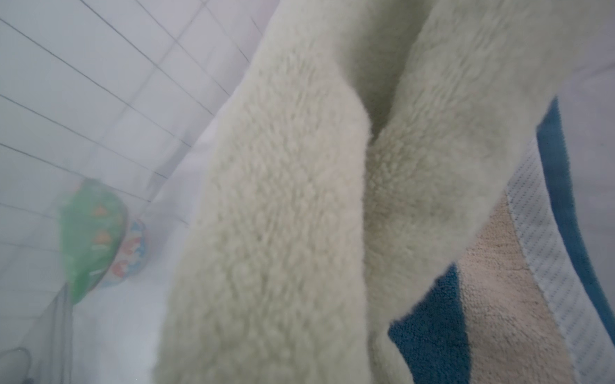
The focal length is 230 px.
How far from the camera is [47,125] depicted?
1.149 ft

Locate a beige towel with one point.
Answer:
(500, 286)

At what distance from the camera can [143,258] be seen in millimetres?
345

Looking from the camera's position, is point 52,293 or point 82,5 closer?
point 82,5

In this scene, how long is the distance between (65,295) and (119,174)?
23.6cm

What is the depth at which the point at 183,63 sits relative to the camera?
1.400 feet

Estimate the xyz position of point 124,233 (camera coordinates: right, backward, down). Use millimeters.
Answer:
(-240, -310, 51)

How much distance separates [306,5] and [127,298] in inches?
17.30

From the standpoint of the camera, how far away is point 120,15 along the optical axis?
350mm

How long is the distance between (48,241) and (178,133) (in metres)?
0.273

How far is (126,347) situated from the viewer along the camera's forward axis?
0.309 meters

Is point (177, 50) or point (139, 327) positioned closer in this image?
point (139, 327)

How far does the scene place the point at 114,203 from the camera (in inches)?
12.01

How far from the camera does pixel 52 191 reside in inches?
15.17

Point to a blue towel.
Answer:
[427,340]

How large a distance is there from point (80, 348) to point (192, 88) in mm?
437

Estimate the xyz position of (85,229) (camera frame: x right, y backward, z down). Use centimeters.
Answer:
(-24.9, -26.5, 3.9)

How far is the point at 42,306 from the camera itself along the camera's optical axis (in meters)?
0.447

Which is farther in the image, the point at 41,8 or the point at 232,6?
the point at 232,6
